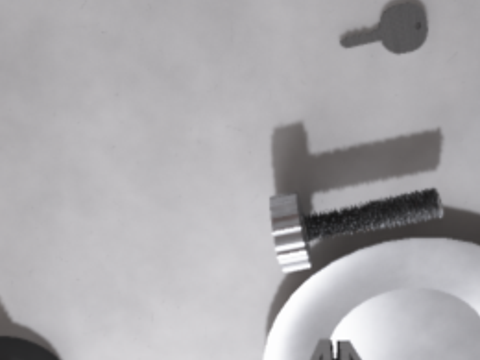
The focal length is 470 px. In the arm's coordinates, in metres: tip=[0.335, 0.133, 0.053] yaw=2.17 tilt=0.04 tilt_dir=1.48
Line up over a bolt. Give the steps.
Bolt: at (340, 220)
Spot straight below the gripper: (316, 185)
Offset right in the picture ≈ 0.013 m
Offset up in the picture ≈ -0.010 m
Picture right, in the arm's axes = (cos(yaw), sin(yaw)) = (cos(2.17), sin(2.17)) = (-0.564, 0.826)
Picture up, in the arm's axes = (-sin(yaw), cos(yaw)) = (-0.826, -0.564)
Move = offset right × picture right + offset up × picture up = 0.013 × (-0.564, 0.826) + (-0.010) × (-0.826, -0.564) = (0.001, 0.016) m
New position = tip + move = (0.335, 0.133) + (0.001, 0.016) = (0.336, 0.149) m
Length of the move = √(0.001² + 0.016²) = 0.016 m
Lined up to begin with (within 0.02 m)? 0.016 < 0.02, so yes
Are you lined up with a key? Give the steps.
Key: at (396, 30)
Spot straight below the gripper: (316, 185)
Offset right in the picture ≈ 0.045 m
Offset up in the picture ≈ 0.099 m
Picture right, in the arm's axes = (cos(yaw), sin(yaw)) = (cos(2.17), sin(2.17)) = (-0.564, 0.826)
Picture up, in the arm's axes = (-sin(yaw), cos(yaw)) = (-0.826, -0.564)
Move = offset right × picture right + offset up × picture up = 0.045 × (-0.564, 0.826) + 0.099 × (-0.826, -0.564) = (-0.107, -0.019) m
New position = tip + move = (0.335, 0.133) + (-0.107, -0.019) = (0.228, 0.114) m
Length of the move = √((-0.107)² + (-0.019)²) = 0.109 m
Lined up (within 0.02 m)? 0.109 ≥ 0.02, so no
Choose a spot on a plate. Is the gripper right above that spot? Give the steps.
Plate: at (429, 342)
Spot straight below the gripper: (316, 185)
Offset right in the picture ≈ 0.086 m
Offset up in the picture ≈ -0.124 m
Picture right, in the arm's axes = (cos(yaw), sin(yaw)) = (cos(2.17), sin(2.17)) = (-0.564, 0.826)
Picture up, in the arm's axes = (-sin(yaw), cos(yaw)) = (-0.826, -0.564)
Move = offset right × picture right + offset up × picture up = 0.086 × (-0.564, 0.826) + (-0.124) × (-0.826, -0.564) = (0.054, 0.141) m
New position = tip + move = (0.335, 0.133) + (0.054, 0.141) = (0.389, 0.274) m
Length of the move = √(0.054² + 0.141²) = 0.151 m
Lined up (within 0.02 m)? 0.151 ≥ 0.02, so no
